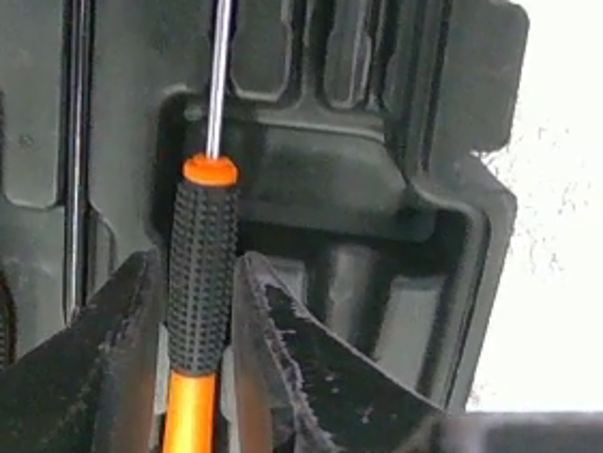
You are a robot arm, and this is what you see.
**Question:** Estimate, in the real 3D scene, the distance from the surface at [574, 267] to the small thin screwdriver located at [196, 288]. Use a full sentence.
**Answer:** In the real scene, the surface at [574, 267] and the small thin screwdriver located at [196, 288] are separated by 8.6 cm, point to point.

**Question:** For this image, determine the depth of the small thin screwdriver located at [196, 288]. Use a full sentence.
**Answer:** In camera coordinates, the small thin screwdriver located at [196, 288] has a depth of 17.2 cm.

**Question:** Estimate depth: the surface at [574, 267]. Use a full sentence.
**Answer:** Relative to the camera, the surface at [574, 267] sits at a depth of 19.7 cm.

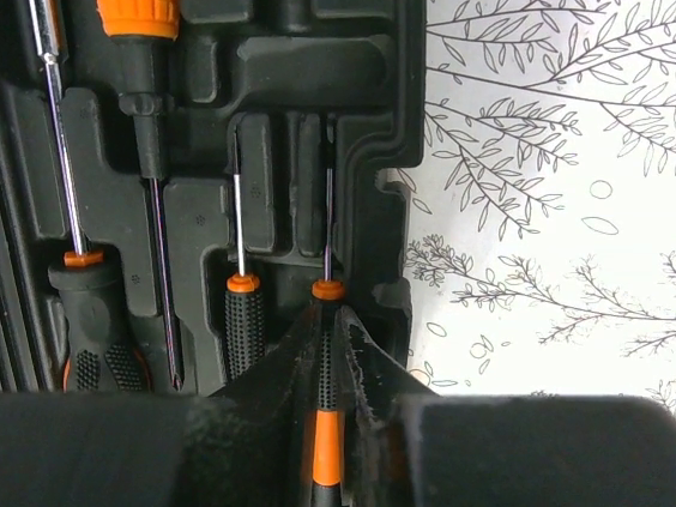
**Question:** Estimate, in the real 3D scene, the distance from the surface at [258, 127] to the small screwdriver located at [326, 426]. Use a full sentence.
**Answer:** In the real scene, the surface at [258, 127] and the small screwdriver located at [326, 426] are separated by 10.2 cm, point to point.

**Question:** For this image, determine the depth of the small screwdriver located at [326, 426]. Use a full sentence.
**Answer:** In camera coordinates, the small screwdriver located at [326, 426] has a depth of 16.2 cm.

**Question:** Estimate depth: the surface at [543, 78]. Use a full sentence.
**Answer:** Relative to the camera, the surface at [543, 78] sits at a depth of 13.8 cm.

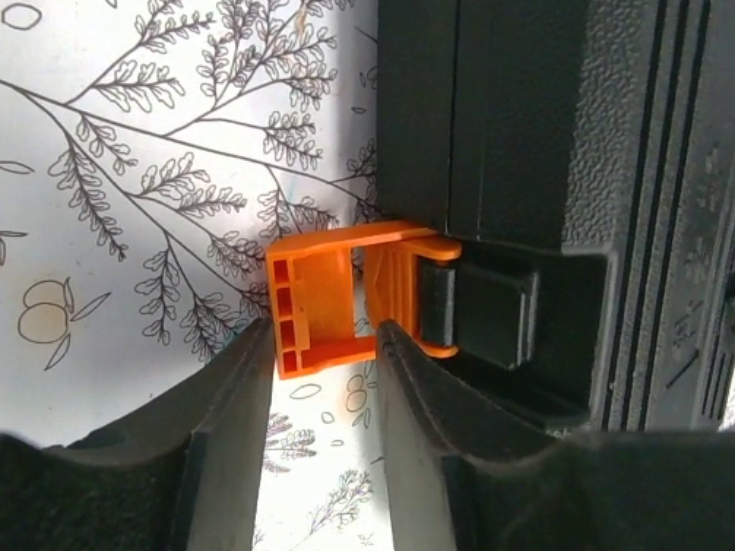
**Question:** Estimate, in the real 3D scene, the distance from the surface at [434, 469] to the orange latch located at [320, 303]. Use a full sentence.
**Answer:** In the real scene, the surface at [434, 469] and the orange latch located at [320, 303] are separated by 8.8 cm, point to point.

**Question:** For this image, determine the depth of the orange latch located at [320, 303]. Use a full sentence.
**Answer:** In camera coordinates, the orange latch located at [320, 303] has a depth of 15.0 cm.

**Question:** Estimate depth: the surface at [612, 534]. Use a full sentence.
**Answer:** Relative to the camera, the surface at [612, 534] sits at a depth of 3.3 cm.

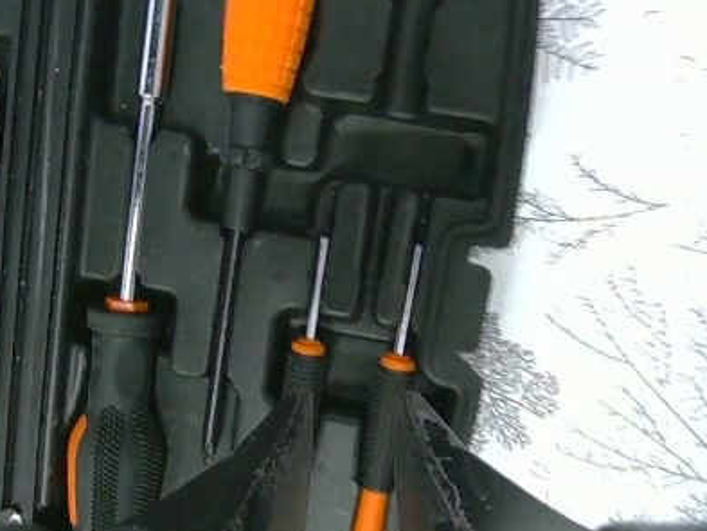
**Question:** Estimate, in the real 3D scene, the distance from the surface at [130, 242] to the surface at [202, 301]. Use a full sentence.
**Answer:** In the real scene, the surface at [130, 242] and the surface at [202, 301] are separated by 3.1 cm, point to point.

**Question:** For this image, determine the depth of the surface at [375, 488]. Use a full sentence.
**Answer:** In camera coordinates, the surface at [375, 488] has a depth of 22.8 cm.

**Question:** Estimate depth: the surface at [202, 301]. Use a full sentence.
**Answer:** Relative to the camera, the surface at [202, 301] sits at a depth of 23.2 cm.

